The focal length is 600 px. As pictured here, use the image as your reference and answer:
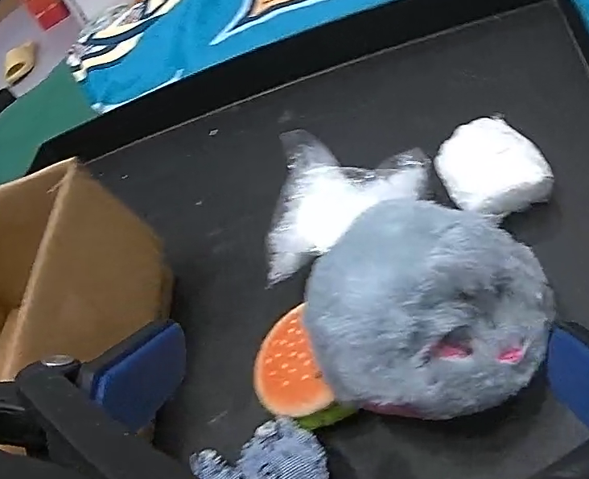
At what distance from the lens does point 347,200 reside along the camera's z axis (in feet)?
0.87

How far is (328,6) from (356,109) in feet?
0.43

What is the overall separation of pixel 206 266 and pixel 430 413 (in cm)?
18.3

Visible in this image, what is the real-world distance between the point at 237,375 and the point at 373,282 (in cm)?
12.4

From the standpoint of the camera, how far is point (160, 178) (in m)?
0.40

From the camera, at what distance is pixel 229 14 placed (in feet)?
1.60

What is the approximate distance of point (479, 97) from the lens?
0.991 ft

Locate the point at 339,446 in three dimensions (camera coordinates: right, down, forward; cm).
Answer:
(1.7, 8.5, 23.5)

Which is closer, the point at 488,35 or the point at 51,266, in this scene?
the point at 51,266

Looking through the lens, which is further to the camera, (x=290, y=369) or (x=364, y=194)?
(x=364, y=194)

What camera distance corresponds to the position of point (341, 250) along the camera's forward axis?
194 millimetres

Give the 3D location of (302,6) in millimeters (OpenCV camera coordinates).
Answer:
(3, -179, 441)

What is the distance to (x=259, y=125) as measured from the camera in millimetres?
376

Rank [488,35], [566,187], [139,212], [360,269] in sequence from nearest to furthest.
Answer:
[360,269] → [566,187] → [488,35] → [139,212]

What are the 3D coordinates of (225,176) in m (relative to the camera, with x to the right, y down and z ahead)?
(-0.042, -0.038, 0.364)

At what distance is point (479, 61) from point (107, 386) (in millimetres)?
286

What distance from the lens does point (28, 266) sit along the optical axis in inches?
13.13

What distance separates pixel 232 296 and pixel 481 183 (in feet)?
0.45

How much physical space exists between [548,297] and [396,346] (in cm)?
6.2

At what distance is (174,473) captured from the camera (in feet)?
0.21

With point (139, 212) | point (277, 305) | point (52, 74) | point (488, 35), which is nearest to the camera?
point (277, 305)

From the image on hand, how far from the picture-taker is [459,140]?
0.26 meters

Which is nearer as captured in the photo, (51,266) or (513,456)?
(513,456)
